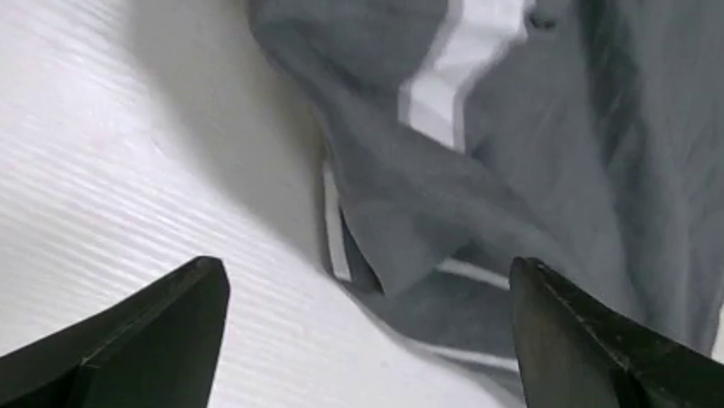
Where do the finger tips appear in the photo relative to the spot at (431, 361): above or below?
The finger tips appear above the spot at (431, 361) in the photo.
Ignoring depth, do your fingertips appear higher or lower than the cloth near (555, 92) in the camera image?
The fingertips are lower in the camera image.
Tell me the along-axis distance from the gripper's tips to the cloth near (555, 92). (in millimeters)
184 mm forward.
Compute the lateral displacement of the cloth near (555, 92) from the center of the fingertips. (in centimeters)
Close to 9.3 cm right.
